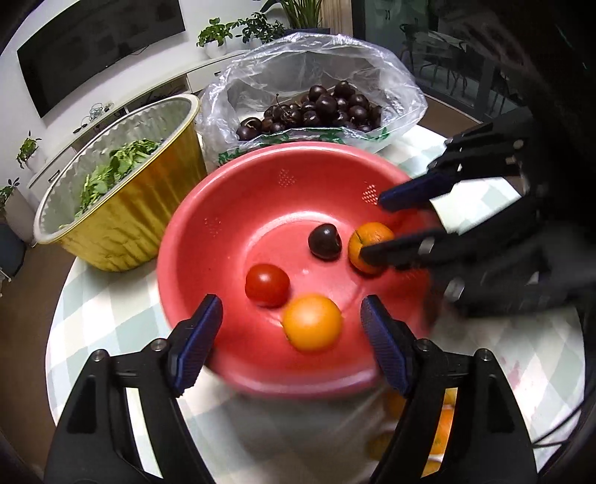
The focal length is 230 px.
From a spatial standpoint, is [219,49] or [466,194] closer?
[466,194]

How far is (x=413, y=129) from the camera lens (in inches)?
12.32

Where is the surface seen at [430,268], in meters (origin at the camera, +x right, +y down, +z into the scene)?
(0.060, 0.013, 0.085)

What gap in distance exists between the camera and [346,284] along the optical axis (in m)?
0.177

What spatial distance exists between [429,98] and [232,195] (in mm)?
2268

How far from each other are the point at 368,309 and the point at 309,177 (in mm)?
139

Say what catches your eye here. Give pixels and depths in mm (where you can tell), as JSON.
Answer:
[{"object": "dark cherry", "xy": [325, 241], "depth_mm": 179}, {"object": "red colander bowl", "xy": [260, 156], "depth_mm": 194}, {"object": "darker orange", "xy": [356, 251]}, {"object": "tomato", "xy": [267, 285], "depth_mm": 156}, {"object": "checked tablecloth", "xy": [111, 320], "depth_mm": 173}, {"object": "paler orange", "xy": [312, 322], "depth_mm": 129}]

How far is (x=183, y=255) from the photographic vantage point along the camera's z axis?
0.151 m

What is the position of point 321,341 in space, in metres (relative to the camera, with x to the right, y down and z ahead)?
(0.018, 0.062, 0.128)

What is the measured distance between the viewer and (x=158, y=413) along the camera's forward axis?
42 mm

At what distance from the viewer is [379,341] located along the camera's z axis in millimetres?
86

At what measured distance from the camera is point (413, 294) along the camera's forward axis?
0.411ft

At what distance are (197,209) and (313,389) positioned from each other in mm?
150

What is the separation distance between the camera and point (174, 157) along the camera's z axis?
0.571ft

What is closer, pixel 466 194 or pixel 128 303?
pixel 128 303

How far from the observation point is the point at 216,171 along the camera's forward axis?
187 millimetres

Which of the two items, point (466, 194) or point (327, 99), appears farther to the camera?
point (327, 99)

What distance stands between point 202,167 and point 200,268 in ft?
0.419
